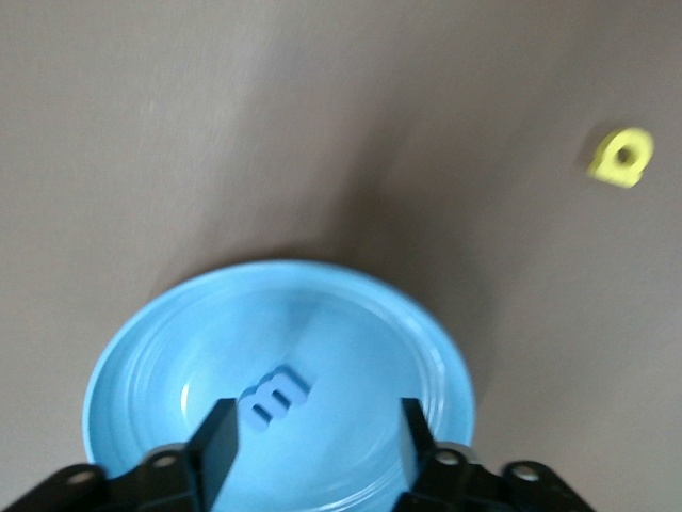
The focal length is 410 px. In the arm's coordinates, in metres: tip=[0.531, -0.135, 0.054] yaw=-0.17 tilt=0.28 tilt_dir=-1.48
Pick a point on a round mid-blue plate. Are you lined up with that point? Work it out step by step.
Round mid-blue plate: at (318, 346)
Spot straight below the gripper: (316, 342)
Error right in the picture: about 0.000 m
Error up in the picture: about -0.002 m
Picture right, in the arm's axes = (cos(yaw), sin(yaw)) = (cos(-0.17), sin(-0.17)) = (0.986, -0.169)
Picture up, in the arm's axes = (-sin(yaw), cos(yaw)) = (0.169, 0.986)
Move = error right * picture right + error up * picture up = 0.000 * (0.986, -0.169) + (-0.002) * (0.169, 0.986) = (0.000, -0.002) m
Target = tip + move = (0.531, -0.135) + (0.000, -0.002) = (0.531, -0.137) m
Length of the move = sqrt(0.000^2 + (-0.002)^2) = 0.002 m
Lined up (within 0.02 m)? 0.002 < 0.02, so yes
